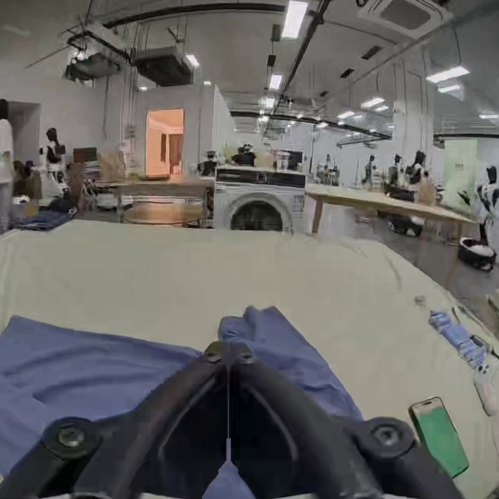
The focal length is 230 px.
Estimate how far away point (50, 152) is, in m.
2.755
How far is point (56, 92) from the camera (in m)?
3.369
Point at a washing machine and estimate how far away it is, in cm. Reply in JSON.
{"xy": [252, 199], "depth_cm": 140.6}
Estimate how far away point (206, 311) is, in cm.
47.7
